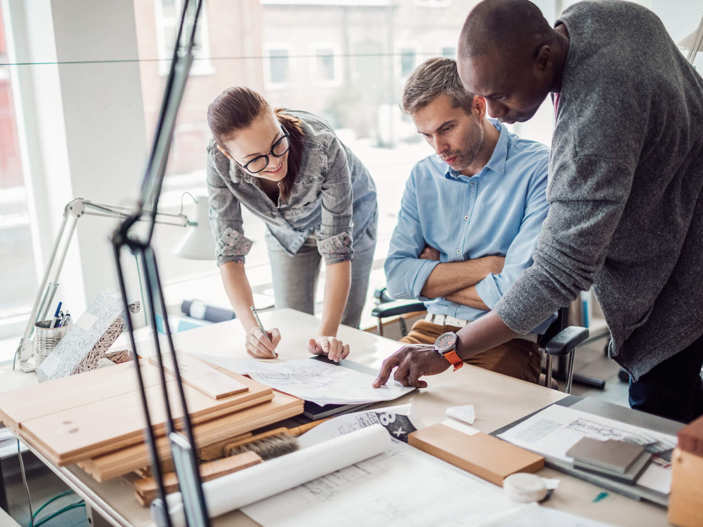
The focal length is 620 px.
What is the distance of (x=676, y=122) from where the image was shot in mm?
1084

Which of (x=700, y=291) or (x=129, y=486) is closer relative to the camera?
(x=129, y=486)

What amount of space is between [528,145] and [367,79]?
1.80 m

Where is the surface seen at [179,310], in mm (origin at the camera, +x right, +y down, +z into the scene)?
(-781, 214, 2780)

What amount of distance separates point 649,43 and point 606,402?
66 cm

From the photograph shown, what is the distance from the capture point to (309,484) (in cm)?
96

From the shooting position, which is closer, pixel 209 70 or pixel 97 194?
pixel 97 194

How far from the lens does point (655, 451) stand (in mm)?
985

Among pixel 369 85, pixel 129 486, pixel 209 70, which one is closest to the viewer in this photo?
pixel 129 486

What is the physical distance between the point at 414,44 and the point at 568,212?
273 centimetres

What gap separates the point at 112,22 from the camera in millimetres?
2190

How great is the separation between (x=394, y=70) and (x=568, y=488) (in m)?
2.97

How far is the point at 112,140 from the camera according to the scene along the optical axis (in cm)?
228

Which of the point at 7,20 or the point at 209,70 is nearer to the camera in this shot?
the point at 7,20

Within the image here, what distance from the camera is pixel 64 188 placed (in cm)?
227

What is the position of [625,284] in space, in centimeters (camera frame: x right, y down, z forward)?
(54, 4, 123)

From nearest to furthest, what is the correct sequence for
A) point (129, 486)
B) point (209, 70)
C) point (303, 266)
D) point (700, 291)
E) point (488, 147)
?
point (129, 486)
point (700, 291)
point (488, 147)
point (303, 266)
point (209, 70)

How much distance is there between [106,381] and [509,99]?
0.96 meters

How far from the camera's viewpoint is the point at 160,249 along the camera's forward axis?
287 cm

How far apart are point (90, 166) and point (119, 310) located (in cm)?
98

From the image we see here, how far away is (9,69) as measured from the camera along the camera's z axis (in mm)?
2273

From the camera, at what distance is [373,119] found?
354cm

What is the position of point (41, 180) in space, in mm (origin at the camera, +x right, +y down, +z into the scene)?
(-1216, -326, 2393)
